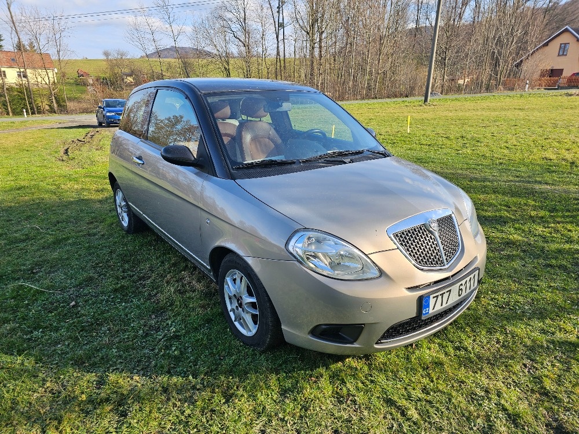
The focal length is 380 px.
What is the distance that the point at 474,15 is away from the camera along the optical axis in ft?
147

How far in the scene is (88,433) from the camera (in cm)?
206

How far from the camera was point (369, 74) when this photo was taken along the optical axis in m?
39.2

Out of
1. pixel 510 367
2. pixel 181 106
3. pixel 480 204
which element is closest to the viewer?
pixel 510 367

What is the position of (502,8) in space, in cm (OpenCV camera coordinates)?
(2535, -2479, 4497)

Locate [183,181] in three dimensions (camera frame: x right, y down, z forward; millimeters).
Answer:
(-869, -291, 3088)

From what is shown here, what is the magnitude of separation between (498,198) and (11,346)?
621 cm

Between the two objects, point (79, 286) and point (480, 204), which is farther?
point (480, 204)

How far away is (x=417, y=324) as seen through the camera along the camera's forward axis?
2.27 meters

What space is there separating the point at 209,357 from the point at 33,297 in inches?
77.1

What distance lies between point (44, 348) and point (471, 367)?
2973 millimetres

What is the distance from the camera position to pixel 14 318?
10.1 ft

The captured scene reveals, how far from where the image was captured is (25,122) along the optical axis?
24.2 m

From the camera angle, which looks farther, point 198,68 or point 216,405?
point 198,68

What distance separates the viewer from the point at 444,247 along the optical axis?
7.79 ft

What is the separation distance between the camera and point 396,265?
7.04ft

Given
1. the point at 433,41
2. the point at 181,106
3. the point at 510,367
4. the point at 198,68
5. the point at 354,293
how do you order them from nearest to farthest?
the point at 354,293 → the point at 510,367 → the point at 181,106 → the point at 433,41 → the point at 198,68

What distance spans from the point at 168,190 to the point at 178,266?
2.99ft

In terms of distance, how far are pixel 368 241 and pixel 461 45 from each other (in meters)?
49.7

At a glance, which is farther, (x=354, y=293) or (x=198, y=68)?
(x=198, y=68)

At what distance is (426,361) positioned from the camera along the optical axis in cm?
253

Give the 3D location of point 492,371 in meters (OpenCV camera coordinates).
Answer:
(1.31, 1.00, 2.44)

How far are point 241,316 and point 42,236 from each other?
351 centimetres
